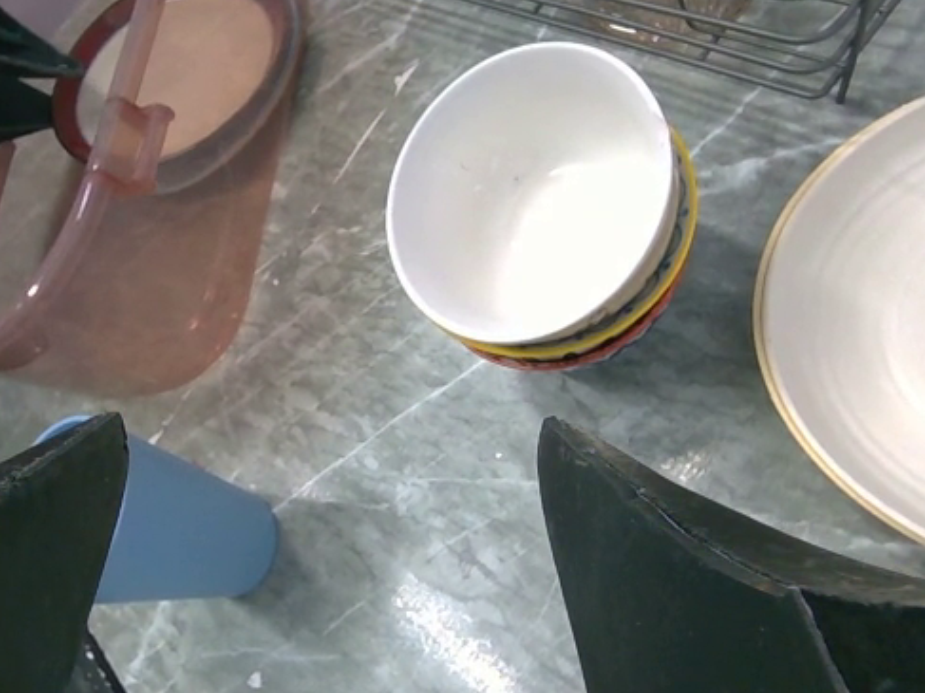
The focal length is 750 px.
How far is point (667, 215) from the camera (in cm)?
25.3
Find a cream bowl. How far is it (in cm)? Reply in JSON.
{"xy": [532, 181], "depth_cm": 31.4}
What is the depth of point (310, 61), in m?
0.563
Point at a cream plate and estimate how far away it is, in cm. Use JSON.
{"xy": [853, 280], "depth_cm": 30.3}
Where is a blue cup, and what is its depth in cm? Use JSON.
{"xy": [194, 536], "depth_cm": 36.2}
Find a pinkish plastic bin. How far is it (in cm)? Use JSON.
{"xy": [122, 251], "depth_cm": 42.4}
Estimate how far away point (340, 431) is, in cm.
43.1
